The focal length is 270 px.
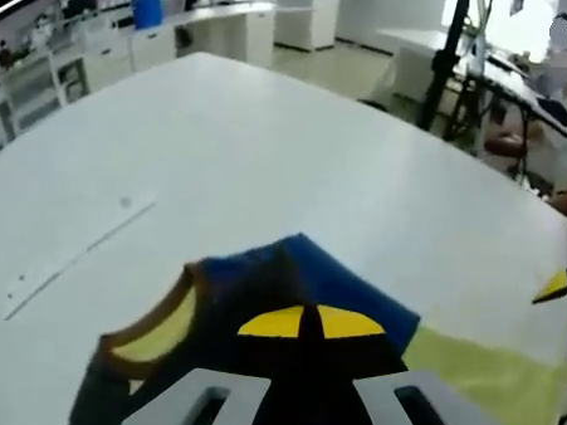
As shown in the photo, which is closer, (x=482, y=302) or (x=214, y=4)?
(x=482, y=302)

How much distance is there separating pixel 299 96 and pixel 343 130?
0.516ft

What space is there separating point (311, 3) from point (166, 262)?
3.983 metres

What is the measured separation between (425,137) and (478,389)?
42.9 cm

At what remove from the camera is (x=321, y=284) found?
240 mm

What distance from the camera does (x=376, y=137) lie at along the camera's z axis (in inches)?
16.82

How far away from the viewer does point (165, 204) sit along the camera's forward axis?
31.2 centimetres

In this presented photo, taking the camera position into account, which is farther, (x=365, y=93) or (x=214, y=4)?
(x=214, y=4)

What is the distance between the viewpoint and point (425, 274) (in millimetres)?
250

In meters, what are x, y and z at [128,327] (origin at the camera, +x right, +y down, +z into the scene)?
(-0.148, 0.109, 0.204)

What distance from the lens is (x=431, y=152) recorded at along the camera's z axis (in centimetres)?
40.5

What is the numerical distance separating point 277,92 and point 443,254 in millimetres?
461

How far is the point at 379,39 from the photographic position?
11.570 feet

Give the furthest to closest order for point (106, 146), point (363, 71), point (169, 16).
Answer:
point (363, 71) > point (169, 16) > point (106, 146)

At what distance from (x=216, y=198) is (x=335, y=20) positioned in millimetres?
4360

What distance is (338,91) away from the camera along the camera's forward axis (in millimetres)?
2361

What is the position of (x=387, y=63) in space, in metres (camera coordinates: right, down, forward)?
(1.517, -2.215, 3.306)

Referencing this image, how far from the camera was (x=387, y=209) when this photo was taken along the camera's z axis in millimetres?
315

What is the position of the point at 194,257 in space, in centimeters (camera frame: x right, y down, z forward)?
(-9.3, 4.7, 26.5)

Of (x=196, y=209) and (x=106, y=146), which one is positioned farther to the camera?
(x=106, y=146)

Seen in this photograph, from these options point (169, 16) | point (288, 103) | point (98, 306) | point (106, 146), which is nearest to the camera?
point (98, 306)

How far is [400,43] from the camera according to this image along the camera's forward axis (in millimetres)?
1430

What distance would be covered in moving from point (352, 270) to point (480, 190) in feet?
0.904
